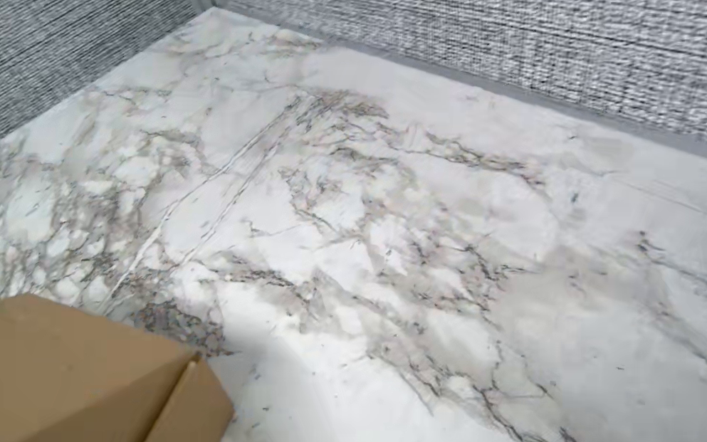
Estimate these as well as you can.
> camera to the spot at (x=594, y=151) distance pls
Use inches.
The spot at (x=594, y=151) sits about 13.4 in away.
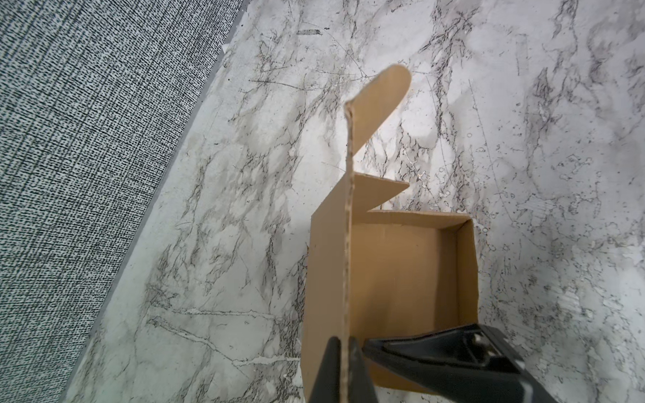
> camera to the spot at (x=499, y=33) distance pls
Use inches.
The spot at (x=499, y=33) sits about 12.2 in away.
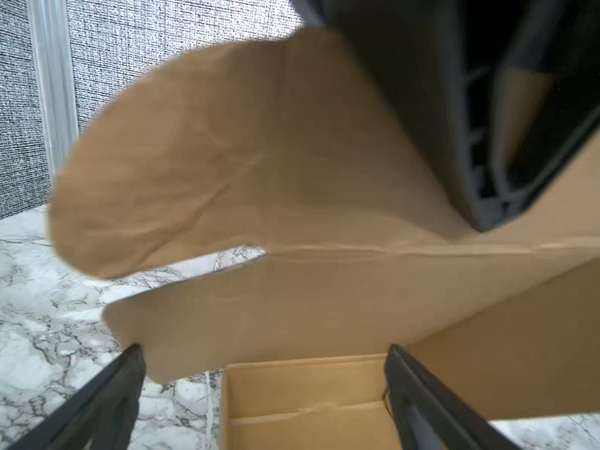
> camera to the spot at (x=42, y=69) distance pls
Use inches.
The spot at (x=42, y=69) sits about 16.3 in away.
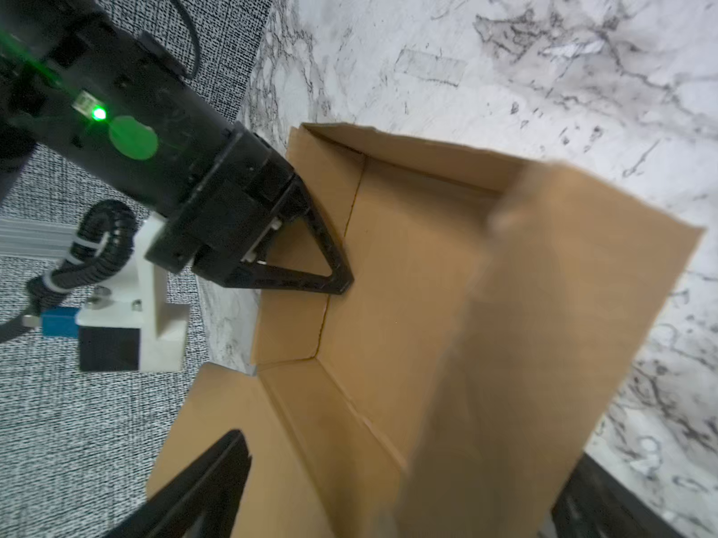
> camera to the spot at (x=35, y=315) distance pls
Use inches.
The spot at (x=35, y=315) sits about 6.4 in away.
